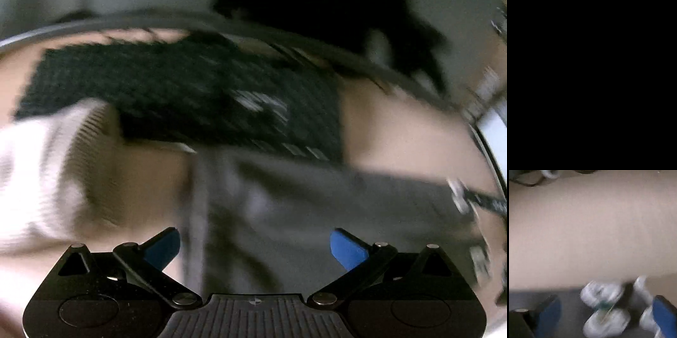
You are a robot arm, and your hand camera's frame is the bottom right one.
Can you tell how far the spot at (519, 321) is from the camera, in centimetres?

8.5 cm.

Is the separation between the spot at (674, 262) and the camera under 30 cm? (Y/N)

Y.

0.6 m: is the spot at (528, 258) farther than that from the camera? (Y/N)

N.

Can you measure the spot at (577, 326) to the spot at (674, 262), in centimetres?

12.4 cm.

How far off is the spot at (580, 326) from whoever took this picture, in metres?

0.179 m.

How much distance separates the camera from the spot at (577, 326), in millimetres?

179 mm.

